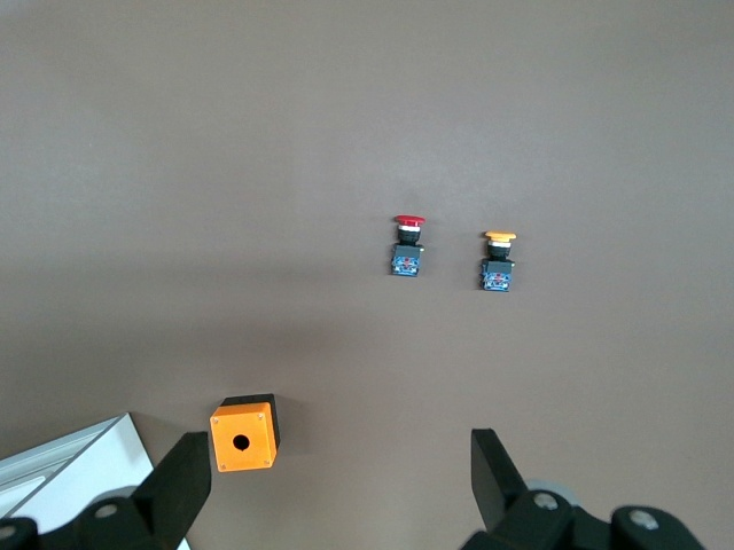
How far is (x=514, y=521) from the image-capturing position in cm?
9.8

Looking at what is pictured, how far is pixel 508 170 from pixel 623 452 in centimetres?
44.1

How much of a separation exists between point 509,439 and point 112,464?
53.3 centimetres

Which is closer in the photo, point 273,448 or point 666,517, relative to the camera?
point 666,517

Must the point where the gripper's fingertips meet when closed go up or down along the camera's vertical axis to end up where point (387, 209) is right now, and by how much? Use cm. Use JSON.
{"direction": "up", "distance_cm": 15.0}

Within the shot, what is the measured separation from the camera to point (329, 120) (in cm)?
57.8

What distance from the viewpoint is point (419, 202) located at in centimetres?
59.2

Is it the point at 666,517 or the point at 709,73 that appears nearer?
the point at 666,517

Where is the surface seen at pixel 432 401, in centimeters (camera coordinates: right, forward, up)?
(9.0, 62.9, -17.7)

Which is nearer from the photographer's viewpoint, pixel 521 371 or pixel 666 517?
pixel 666 517

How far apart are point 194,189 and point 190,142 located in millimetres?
61

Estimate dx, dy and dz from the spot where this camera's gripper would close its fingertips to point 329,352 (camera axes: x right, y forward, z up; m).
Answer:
(-0.045, 0.455, -0.045)

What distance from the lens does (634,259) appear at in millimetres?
603

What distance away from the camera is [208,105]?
1.885 feet

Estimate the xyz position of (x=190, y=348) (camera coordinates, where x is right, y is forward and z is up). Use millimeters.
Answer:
(-249, 617, -101)

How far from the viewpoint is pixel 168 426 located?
63.1 cm

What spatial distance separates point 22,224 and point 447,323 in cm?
59.3

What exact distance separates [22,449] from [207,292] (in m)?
0.359

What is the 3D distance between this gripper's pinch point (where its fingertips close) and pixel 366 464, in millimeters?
522

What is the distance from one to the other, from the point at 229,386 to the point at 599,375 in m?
0.522

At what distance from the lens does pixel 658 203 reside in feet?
1.946

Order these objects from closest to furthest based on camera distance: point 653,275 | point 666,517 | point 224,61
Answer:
point 666,517
point 224,61
point 653,275

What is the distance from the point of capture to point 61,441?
61.3cm

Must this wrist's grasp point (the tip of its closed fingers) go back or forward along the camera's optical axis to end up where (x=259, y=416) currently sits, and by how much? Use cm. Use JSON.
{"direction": "forward", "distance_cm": 40.4}

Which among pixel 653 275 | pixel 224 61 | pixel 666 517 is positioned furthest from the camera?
pixel 653 275

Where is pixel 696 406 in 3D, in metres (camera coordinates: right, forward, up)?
(0.469, 0.631, -0.186)

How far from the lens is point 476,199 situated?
59.2 centimetres
